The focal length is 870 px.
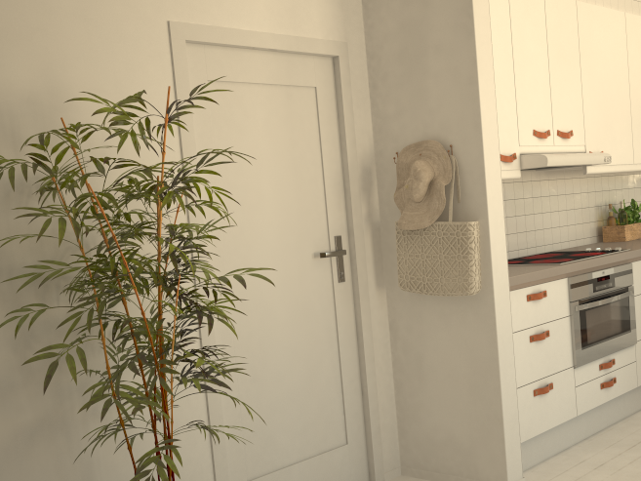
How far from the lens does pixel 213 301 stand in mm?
2752

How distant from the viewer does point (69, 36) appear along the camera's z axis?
2987mm

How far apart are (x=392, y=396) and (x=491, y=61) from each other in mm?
1598

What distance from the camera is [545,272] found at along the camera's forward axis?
3.97 meters

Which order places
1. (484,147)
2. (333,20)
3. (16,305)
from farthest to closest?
1. (333,20)
2. (484,147)
3. (16,305)

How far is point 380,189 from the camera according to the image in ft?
13.2

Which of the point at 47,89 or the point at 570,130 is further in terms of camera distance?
the point at 570,130

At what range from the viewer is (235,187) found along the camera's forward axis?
3505 mm

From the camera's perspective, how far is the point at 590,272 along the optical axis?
14.1 ft

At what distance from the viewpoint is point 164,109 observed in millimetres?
3238

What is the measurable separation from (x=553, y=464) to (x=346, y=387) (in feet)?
3.50

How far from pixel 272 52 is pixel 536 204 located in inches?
81.8

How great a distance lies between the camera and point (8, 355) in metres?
2.79

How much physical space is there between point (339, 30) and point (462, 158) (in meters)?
0.82

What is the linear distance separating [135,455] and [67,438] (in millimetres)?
273

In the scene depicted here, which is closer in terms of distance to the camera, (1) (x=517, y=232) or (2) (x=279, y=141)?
(2) (x=279, y=141)

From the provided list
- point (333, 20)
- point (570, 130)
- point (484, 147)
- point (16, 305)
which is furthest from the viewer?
point (570, 130)

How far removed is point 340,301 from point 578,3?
2261 mm

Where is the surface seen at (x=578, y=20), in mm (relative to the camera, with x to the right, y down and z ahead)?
(1428, -1222, 4768)

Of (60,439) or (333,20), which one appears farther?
(333,20)

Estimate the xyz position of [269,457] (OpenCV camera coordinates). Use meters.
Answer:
(-0.21, 0.90, 3.57)

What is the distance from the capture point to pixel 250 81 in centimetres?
357

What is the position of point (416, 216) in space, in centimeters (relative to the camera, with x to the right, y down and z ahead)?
(42, -11, 378)
